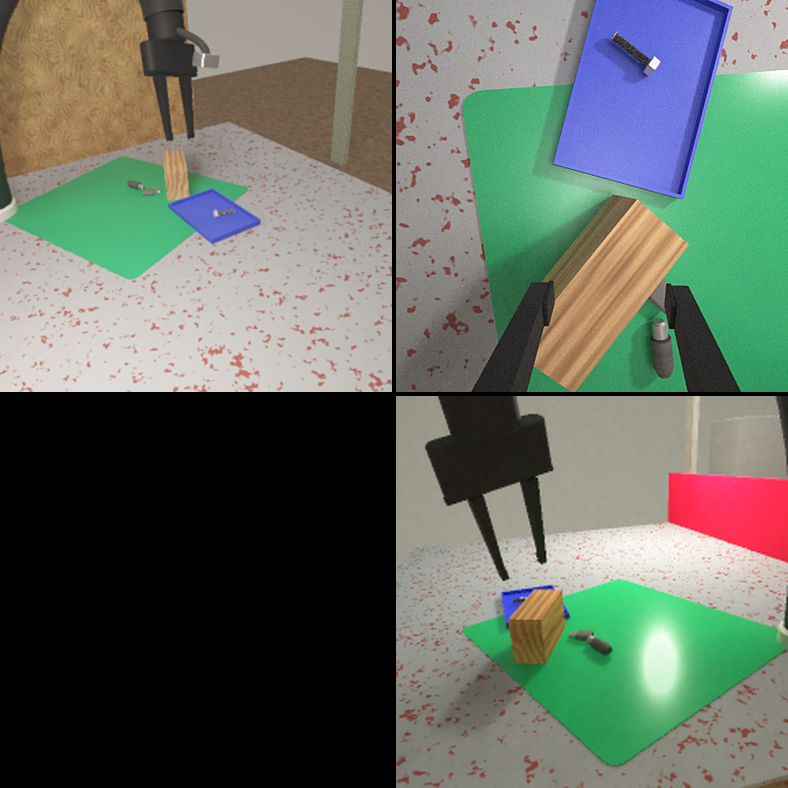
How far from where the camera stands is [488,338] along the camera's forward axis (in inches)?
9.35

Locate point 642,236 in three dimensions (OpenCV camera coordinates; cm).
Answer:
(2.9, 2.3, 18.6)

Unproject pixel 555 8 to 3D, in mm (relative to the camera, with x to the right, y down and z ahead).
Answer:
(-25, -133, 234)

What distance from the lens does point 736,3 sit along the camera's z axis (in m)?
0.26

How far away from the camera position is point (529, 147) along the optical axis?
0.23 metres

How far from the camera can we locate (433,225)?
228 mm

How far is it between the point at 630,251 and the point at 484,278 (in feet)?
0.37

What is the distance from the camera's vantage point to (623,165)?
0.797 ft

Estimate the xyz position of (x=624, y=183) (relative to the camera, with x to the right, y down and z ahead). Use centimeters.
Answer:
(2.4, -0.9, 23.6)

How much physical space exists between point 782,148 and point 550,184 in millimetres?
195

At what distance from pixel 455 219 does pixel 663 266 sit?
14.4 cm

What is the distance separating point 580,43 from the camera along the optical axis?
0.779 ft

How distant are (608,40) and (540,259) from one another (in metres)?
0.17

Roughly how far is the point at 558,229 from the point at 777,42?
235mm

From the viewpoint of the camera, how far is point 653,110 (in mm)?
244

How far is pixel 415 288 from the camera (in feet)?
0.75

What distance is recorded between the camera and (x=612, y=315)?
186mm
